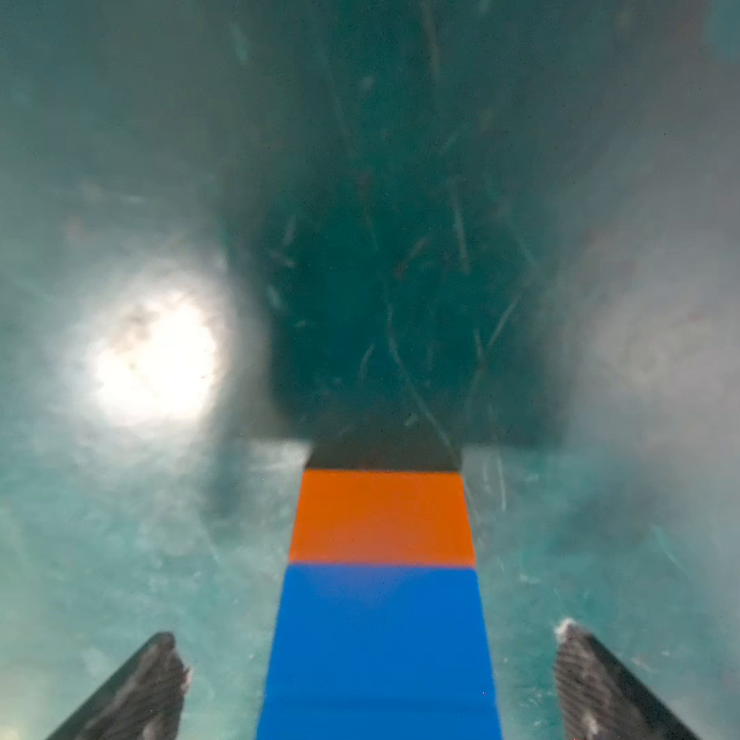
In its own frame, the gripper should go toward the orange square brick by 0.6 centimetres right and 3.6 centimetres up.
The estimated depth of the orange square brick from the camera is 7.9 centimetres.
